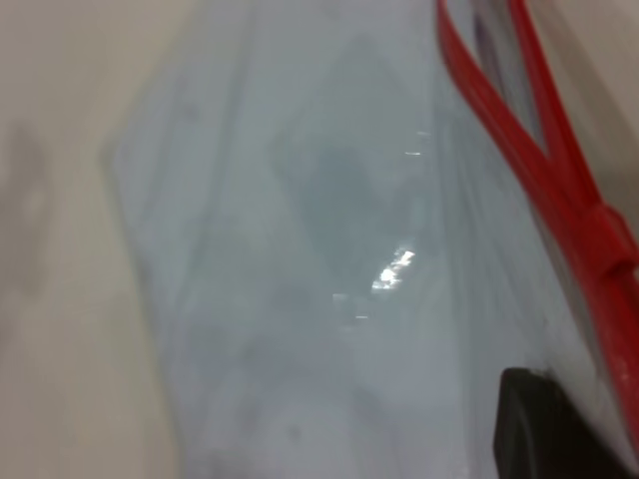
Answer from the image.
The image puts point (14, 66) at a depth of 47.7 cm.
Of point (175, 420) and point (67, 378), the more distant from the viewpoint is point (67, 378).
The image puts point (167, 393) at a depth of 29.1 cm.
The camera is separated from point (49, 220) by 40.9 cm.
